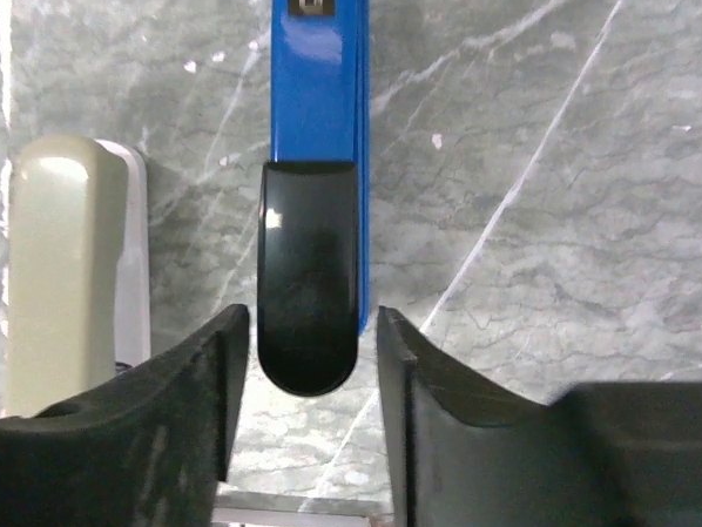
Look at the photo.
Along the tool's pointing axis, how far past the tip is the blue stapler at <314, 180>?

about 2.2 cm

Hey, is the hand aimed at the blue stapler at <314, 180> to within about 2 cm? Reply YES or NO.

NO

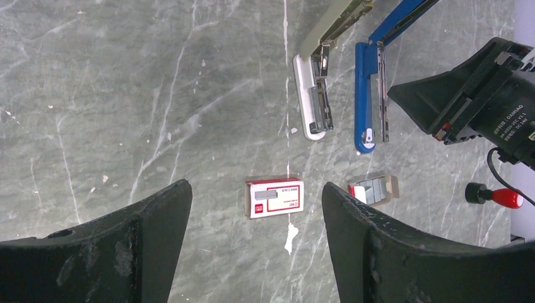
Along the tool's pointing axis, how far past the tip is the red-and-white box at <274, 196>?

about 7.4 cm

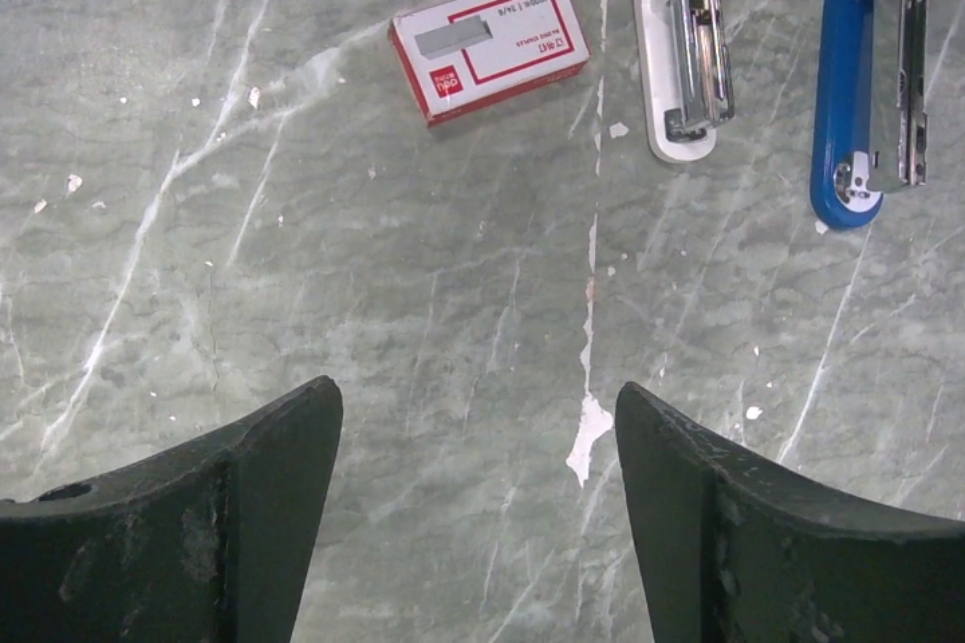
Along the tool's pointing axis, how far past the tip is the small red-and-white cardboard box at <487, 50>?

about 13.5 cm

